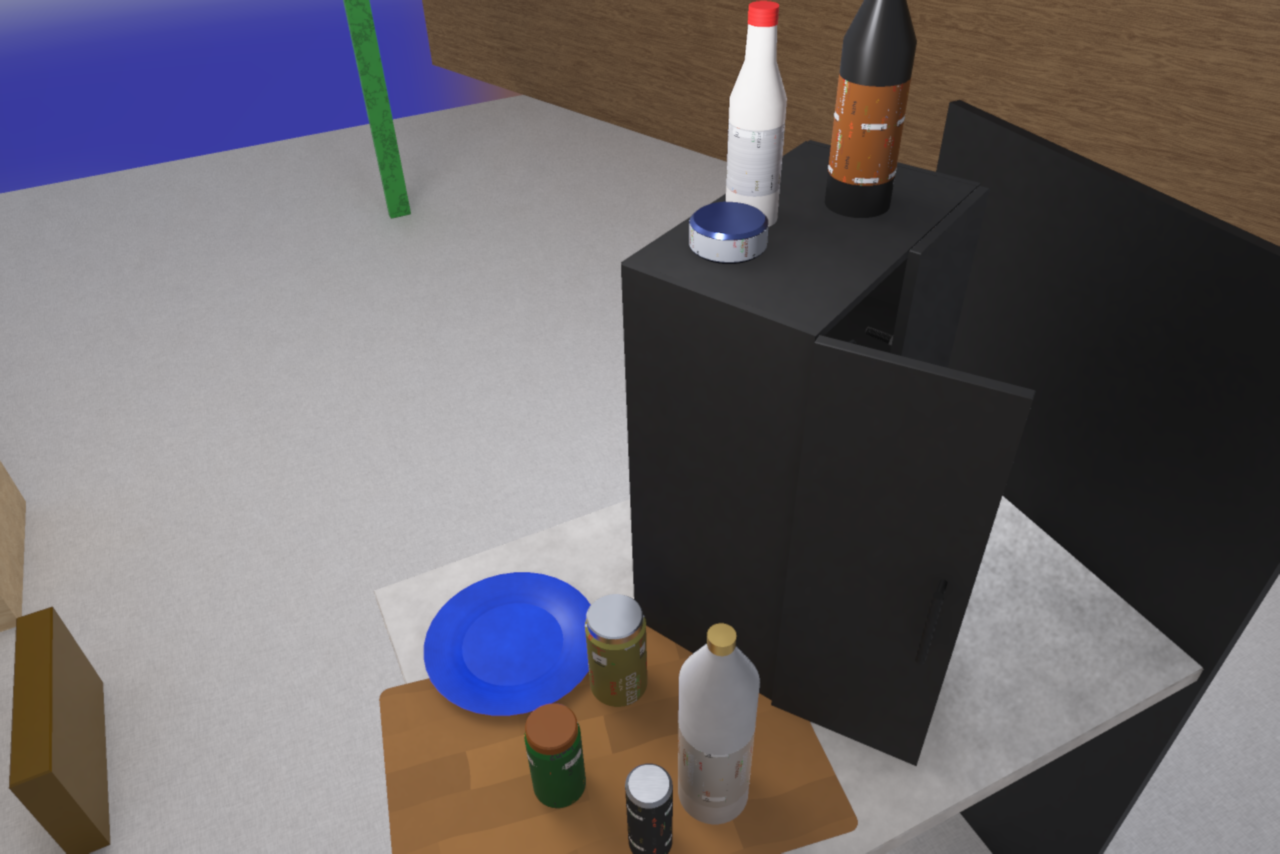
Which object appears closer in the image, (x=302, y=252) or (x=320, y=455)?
(x=320, y=455)

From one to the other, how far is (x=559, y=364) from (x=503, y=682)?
209.8 cm

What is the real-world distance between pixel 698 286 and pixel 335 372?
2.603 metres

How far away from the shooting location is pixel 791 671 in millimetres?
1176

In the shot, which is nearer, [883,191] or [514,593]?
[883,191]

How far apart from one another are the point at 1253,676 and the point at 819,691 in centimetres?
166.3

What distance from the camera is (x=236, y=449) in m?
2.965

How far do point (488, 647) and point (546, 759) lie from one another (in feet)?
0.955

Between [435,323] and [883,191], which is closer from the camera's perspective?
[883,191]

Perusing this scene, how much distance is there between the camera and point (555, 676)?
127.6 cm

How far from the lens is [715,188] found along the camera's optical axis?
4.376 meters

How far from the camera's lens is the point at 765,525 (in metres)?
1.064

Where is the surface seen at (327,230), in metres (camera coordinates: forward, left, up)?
(4.128, 1.405, 0.883)

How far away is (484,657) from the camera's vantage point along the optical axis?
51.59 inches

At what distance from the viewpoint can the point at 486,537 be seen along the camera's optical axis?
2639mm

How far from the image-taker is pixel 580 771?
3.654 ft

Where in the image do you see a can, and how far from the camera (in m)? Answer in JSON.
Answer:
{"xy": [728, 232], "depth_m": 0.962}

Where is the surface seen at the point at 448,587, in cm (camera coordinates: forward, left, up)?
(141.8, 29.6, -24.8)

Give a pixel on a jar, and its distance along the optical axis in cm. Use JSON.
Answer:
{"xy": [555, 755], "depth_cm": 106.3}
